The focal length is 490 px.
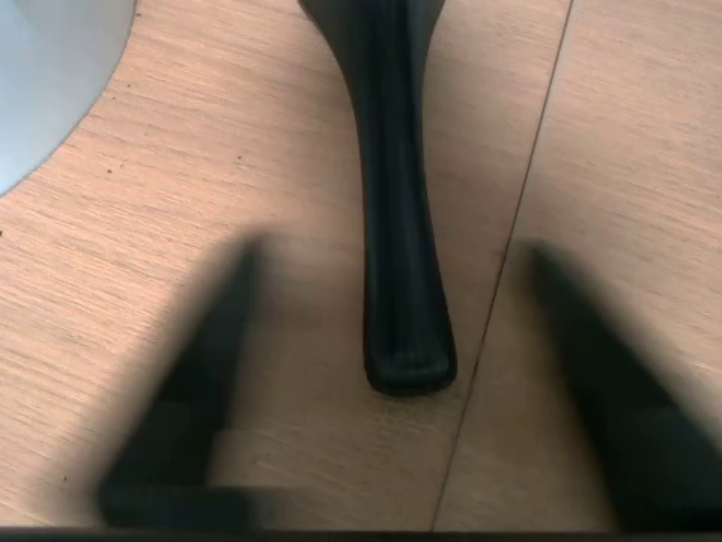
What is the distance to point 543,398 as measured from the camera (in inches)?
4.93

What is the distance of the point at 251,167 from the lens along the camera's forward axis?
0.146 meters

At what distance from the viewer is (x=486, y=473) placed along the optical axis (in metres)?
0.119

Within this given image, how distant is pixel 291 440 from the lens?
4.68 inches

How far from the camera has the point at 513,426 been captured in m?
0.123

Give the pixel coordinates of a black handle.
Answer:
[403,226]

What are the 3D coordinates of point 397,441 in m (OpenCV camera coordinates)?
(0.009, 0.042, 0.120)

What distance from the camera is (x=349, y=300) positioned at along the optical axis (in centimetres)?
12.9

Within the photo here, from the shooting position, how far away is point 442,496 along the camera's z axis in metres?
0.117

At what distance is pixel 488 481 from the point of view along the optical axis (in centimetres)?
11.8
